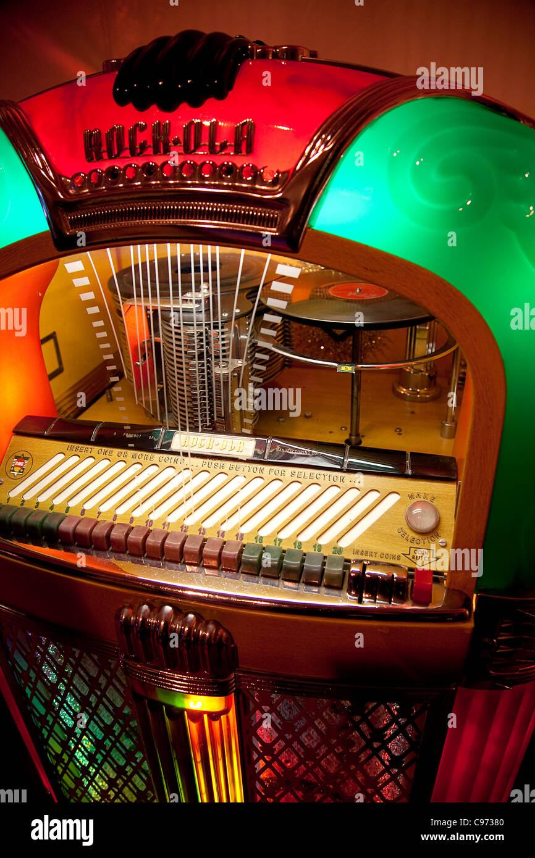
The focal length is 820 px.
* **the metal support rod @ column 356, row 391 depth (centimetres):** 114.6
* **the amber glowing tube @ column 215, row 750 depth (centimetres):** 115.7
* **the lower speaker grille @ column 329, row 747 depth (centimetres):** 110.8
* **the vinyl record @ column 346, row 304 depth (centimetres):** 116.4
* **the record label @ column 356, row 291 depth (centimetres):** 120.7
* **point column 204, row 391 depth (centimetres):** 114.6
